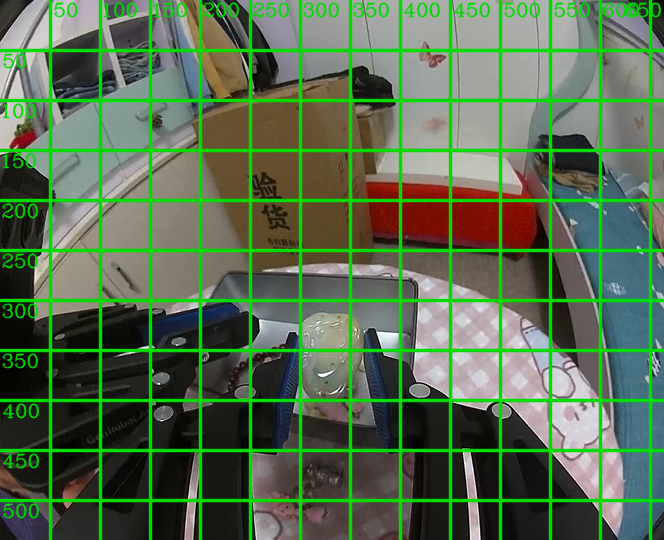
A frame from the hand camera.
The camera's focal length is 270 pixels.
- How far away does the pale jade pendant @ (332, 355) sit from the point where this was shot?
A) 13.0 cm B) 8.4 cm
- A) 13.0 cm
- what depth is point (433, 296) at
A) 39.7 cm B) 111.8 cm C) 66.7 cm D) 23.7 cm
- D) 23.7 cm
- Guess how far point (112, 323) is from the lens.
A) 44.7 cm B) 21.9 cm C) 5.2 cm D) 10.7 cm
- D) 10.7 cm
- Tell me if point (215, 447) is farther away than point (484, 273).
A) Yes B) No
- B) No
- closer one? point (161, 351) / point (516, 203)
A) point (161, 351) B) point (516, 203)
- A) point (161, 351)
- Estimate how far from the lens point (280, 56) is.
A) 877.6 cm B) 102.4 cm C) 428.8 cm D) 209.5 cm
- B) 102.4 cm
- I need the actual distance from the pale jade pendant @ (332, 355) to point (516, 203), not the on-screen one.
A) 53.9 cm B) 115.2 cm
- B) 115.2 cm
